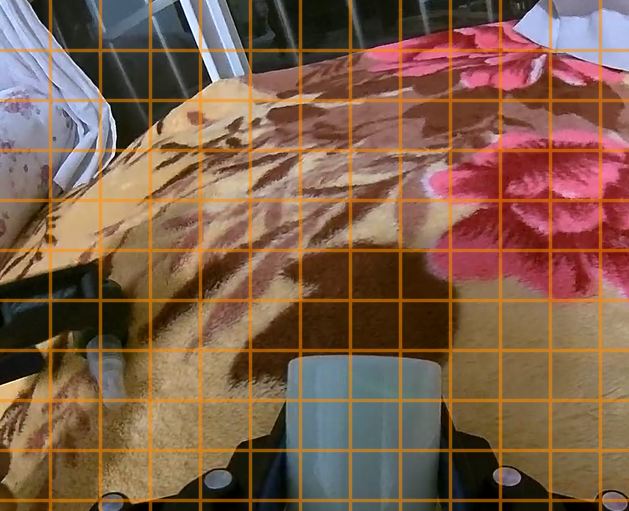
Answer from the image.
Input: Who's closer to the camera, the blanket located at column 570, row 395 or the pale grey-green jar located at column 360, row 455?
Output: The pale grey-green jar.
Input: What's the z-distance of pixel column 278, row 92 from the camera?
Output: 436 mm.
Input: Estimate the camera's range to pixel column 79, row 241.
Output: 346 mm.
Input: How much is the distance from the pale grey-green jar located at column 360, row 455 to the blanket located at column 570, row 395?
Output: 85 mm.
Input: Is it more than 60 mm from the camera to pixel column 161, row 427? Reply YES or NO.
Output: YES.
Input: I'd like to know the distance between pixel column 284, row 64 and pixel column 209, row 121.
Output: 232 mm.
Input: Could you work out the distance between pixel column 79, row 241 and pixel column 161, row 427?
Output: 286 mm.
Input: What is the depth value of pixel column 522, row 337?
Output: 126 mm.
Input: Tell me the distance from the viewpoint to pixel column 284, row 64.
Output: 588 mm.
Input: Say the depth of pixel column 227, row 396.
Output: 153 mm.
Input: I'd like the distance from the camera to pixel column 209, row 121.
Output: 441 mm.
